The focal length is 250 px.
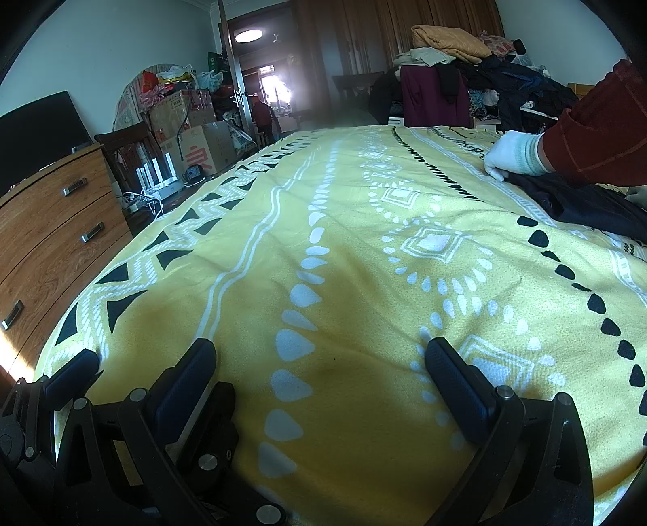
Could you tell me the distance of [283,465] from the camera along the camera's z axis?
69 mm

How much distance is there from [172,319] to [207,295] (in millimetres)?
27

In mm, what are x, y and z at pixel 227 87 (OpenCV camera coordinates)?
(-801, -1528, 1571)

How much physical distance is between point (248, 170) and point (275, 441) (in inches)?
19.19

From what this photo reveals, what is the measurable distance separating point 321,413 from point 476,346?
7.5cm

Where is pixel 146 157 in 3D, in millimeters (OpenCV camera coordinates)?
(-1060, -677, 1111)

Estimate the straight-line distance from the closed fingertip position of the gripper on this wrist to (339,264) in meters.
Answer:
0.050

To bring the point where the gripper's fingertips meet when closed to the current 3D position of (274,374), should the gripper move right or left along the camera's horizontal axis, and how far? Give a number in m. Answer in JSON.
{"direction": "left", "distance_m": 0.022}

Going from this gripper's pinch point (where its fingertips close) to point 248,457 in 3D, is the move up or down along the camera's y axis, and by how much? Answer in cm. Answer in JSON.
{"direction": "down", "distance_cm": 3.4}

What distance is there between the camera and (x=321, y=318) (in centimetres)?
12.1

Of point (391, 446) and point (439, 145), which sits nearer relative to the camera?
point (391, 446)

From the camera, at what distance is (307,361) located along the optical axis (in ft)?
0.326

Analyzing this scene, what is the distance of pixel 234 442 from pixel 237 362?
0.127ft

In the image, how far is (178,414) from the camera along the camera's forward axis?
0.065m

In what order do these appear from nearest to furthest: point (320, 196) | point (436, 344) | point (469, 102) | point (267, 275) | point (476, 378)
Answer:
point (476, 378) → point (436, 344) → point (267, 275) → point (320, 196) → point (469, 102)

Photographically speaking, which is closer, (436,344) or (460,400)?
(460,400)

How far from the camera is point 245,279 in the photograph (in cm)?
15.3

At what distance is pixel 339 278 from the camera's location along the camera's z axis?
146mm

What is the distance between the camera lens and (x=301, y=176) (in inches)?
15.43

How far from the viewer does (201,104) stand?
1.193 metres

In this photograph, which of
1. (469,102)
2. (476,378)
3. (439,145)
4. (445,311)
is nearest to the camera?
(476,378)

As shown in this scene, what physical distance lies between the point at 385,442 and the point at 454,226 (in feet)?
0.536

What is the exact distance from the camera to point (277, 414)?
3.35 inches

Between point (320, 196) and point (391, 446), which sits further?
point (320, 196)

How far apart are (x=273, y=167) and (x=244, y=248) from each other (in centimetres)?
34.7

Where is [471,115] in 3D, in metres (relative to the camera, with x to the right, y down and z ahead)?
(0.967, -1.004, 1.181)

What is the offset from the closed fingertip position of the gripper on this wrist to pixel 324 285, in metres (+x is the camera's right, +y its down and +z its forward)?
(-0.001, -0.028, 0.012)
